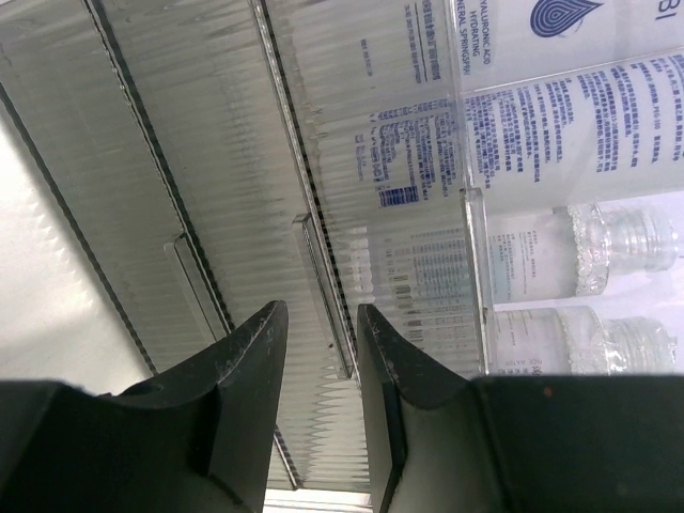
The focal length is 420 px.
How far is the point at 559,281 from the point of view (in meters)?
0.174

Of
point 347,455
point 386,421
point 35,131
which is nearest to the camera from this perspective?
point 386,421

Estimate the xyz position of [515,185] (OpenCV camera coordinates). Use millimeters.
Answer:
(64, -28, 150)

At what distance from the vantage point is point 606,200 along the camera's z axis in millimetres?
157

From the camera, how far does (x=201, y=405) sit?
0.205 ft

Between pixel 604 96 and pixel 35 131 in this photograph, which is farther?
pixel 35 131

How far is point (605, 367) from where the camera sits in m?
0.179

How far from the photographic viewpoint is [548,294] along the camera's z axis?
0.585 feet

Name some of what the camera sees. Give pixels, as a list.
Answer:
- ribbed drawer handle [325,290]

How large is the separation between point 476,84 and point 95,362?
0.192 m

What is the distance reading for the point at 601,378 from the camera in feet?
0.113

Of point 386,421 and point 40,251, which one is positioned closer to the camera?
point 386,421

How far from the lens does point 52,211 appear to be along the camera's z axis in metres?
0.169

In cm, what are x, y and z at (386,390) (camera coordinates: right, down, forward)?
(0.9, 2.3, 7.4)

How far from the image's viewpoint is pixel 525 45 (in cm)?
13.9

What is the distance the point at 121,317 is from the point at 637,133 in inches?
8.77

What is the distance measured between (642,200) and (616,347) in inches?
2.58
